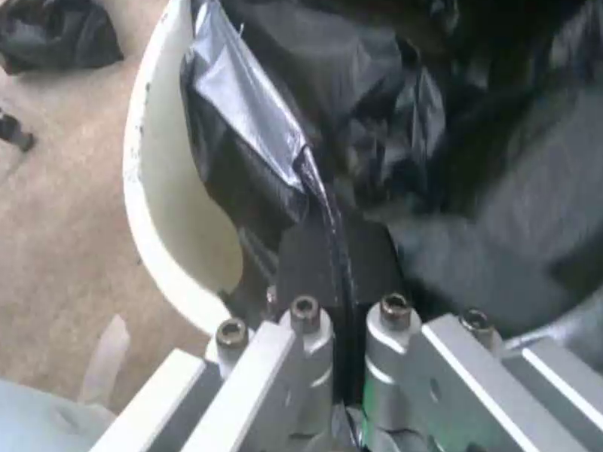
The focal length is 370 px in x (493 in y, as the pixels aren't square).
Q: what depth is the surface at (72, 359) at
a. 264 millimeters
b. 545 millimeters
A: b
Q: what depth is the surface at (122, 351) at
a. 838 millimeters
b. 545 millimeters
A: b
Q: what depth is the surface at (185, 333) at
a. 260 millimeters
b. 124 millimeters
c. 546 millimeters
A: c
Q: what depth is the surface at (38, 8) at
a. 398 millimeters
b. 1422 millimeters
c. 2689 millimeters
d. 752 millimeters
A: d
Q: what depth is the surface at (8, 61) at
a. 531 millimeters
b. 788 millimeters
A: b
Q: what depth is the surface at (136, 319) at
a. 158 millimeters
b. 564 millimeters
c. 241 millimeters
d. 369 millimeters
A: b
